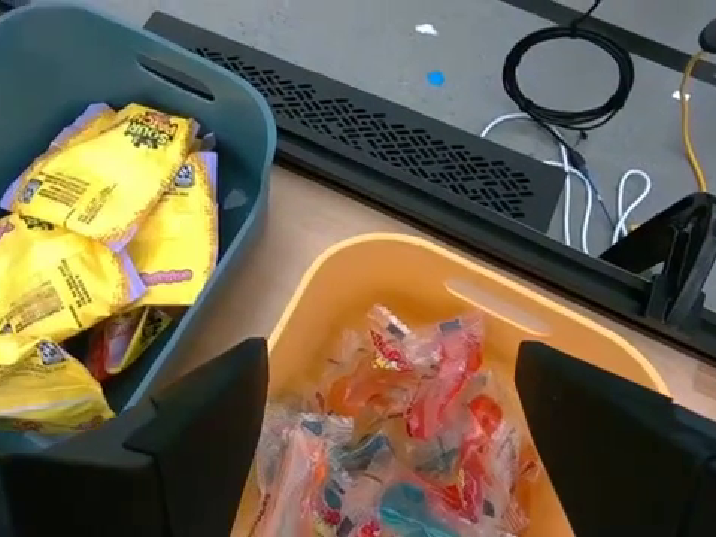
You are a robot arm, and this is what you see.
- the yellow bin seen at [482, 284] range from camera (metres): 0.185
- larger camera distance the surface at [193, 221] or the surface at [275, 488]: surface at [193, 221]
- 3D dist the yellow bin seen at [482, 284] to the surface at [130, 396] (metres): 0.177
